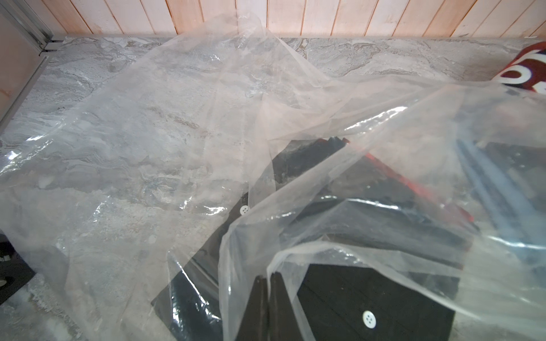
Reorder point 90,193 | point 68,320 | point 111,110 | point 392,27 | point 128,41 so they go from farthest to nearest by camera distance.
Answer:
1. point 392,27
2. point 128,41
3. point 111,110
4. point 90,193
5. point 68,320

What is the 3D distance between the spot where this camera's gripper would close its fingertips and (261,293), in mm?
17

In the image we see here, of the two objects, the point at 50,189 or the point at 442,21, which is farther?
the point at 442,21

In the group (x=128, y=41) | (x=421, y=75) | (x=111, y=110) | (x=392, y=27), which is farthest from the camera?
(x=392, y=27)

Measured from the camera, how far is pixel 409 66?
36.1 cm

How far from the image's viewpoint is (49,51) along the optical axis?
376 mm

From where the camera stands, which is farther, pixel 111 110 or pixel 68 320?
pixel 111 110

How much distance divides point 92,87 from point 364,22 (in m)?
0.54

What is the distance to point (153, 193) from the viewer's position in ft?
0.83

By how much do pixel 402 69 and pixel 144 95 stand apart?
18.36 inches

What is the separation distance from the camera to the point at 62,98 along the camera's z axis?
32.1 centimetres

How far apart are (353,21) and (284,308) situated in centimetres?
51.6

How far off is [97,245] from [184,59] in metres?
0.32

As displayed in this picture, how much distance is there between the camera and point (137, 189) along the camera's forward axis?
25.4 centimetres

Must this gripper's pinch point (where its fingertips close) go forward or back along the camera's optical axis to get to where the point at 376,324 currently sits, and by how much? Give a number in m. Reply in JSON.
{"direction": "forward", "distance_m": 0.069}

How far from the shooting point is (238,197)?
0.25 m

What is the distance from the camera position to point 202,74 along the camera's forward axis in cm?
34.5

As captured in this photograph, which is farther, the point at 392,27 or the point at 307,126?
the point at 392,27

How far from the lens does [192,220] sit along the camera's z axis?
23.8 centimetres

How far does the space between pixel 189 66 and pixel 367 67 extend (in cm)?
33.3

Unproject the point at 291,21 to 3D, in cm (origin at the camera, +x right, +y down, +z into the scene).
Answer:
(4.8, -30.3, 40.6)

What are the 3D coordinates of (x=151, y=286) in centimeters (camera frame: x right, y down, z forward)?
(-12.8, 11.5, 20.8)

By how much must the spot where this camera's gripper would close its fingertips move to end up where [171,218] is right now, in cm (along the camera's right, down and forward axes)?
(-12.1, 0.2, 14.3)

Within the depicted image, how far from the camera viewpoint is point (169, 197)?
250 mm

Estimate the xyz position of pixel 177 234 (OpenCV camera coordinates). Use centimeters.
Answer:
(-11.0, 6.9, 23.1)

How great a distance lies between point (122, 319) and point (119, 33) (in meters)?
0.52

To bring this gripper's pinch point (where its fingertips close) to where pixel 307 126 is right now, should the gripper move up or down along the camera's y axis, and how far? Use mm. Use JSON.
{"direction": "up", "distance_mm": 119}
